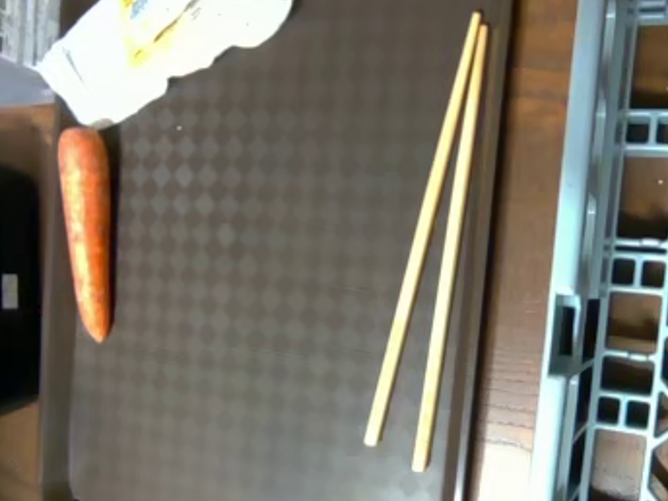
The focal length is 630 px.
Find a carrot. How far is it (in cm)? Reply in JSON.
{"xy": [80, 146], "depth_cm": 38.9}
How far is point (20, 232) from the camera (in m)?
0.425
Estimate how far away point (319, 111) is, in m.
0.363
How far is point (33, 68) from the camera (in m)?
0.394
